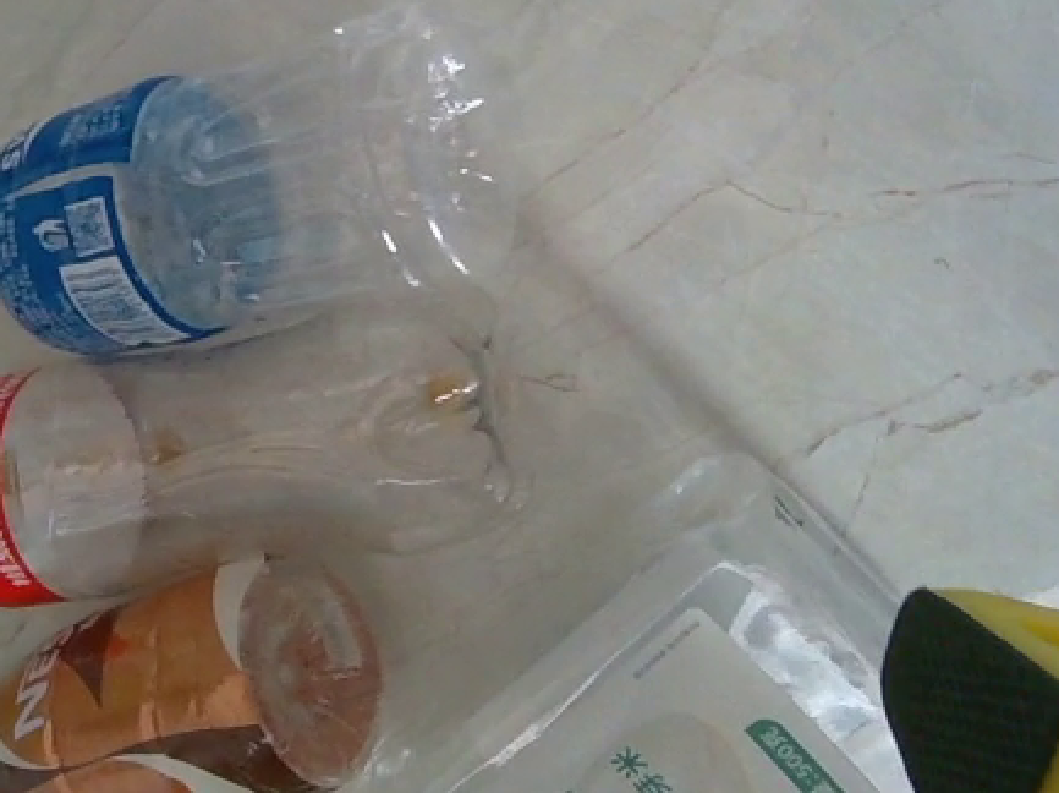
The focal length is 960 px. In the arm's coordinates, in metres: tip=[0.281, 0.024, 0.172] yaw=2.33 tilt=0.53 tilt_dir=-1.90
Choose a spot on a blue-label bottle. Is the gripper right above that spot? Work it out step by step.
Blue-label bottle: pixel (187, 219)
Where the gripper would land: (571, 417)
Error right in the image ~ -0.076 m
Error up in the image ~ 0.050 m
Image right, in the arm's axes = (cos(yaw), sin(yaw)) = (cos(2.33), sin(2.33)) = (-0.688, 0.725)
Image up, in the arm's axes = (-sin(yaw), cos(yaw)) = (-0.725, -0.688)
Move = error right * image right + error up * image up = -0.076 * (-0.688, 0.725) + 0.050 * (-0.725, -0.688) = (0.016, -0.089) m
Goal = tip + move = (0.281, 0.024) + (0.016, -0.089) = (0.297, -0.065) m
Distance to move = sqrt(0.016**2 + (-0.089)**2) = 0.090 m
Lined up (within 0.02 m)? 0.090 >= 0.02, so no
